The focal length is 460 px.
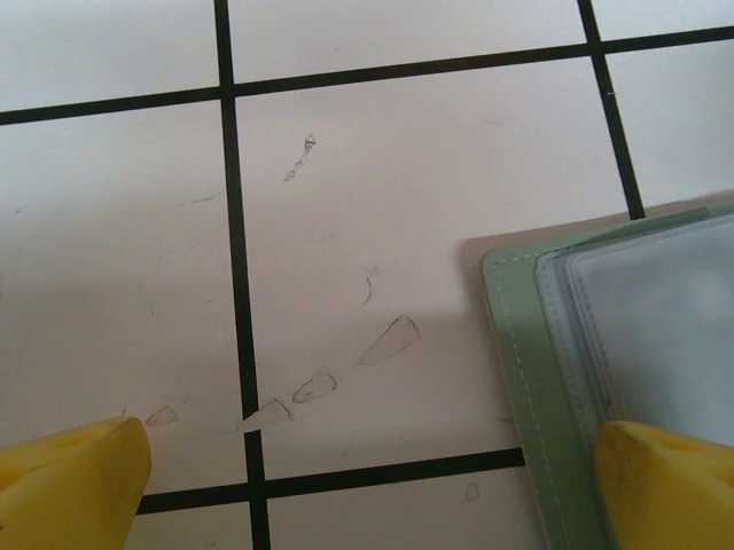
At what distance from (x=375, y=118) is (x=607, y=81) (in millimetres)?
62

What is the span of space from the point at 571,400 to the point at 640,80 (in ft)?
0.284

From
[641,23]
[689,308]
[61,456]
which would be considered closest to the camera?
[61,456]

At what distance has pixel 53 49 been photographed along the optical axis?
0.403 ft

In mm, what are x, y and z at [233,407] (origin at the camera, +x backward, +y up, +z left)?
(-105, -30, 31)

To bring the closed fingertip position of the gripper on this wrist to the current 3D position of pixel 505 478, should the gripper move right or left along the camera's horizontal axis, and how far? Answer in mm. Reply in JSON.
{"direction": "right", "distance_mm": 30}

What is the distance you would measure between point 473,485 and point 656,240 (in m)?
0.069

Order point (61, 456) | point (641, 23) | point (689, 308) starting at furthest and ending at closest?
1. point (641, 23)
2. point (689, 308)
3. point (61, 456)

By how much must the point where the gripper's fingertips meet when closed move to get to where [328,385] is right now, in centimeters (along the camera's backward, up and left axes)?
(-1.2, 0.9, 1.0)

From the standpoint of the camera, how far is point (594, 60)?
0.395 feet

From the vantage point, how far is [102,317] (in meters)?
0.109

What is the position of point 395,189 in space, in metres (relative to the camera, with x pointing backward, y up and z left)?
(-0.114, 0.022, -0.008)

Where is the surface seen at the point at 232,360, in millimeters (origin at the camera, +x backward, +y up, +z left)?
(-107, -20, 31)

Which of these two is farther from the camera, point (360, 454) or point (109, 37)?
point (109, 37)

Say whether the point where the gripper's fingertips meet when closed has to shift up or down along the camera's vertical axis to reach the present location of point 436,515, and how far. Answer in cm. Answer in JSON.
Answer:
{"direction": "down", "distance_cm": 1.9}

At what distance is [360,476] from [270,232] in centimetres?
6.1

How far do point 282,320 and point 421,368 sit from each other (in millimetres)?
35

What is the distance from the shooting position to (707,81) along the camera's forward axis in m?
0.119

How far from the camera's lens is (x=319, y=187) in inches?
4.51

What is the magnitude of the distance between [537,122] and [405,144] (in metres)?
0.035

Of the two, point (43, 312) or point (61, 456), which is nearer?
point (61, 456)

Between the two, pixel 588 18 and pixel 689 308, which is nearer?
pixel 689 308

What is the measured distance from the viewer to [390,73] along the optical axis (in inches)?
4.73

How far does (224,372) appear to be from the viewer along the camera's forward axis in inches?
4.20

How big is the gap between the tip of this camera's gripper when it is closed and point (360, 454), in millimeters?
11

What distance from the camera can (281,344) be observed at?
10.8cm

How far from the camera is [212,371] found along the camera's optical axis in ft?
0.350
